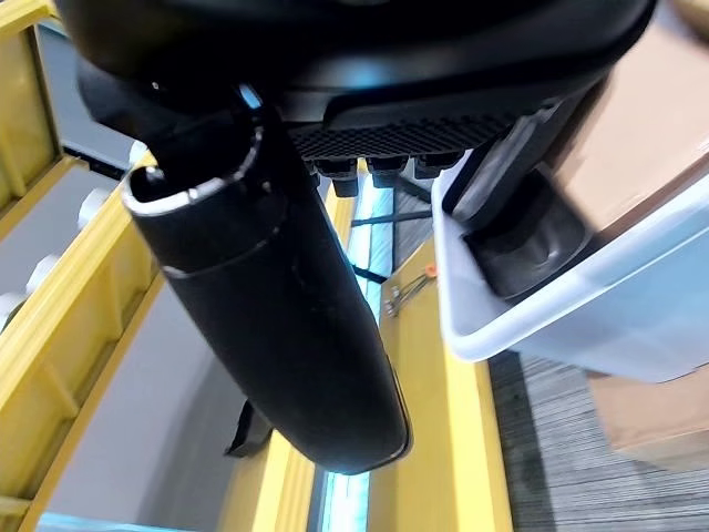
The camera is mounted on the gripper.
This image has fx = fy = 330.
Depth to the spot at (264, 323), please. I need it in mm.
Estimated at 64 mm.

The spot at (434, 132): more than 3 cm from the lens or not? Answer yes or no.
yes

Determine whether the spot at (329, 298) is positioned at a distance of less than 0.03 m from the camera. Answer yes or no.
no

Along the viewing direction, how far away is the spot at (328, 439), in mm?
82 mm.

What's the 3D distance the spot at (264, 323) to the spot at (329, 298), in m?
Around 0.014 m, point to point.

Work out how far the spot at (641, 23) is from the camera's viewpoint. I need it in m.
The depth is 0.048 m.

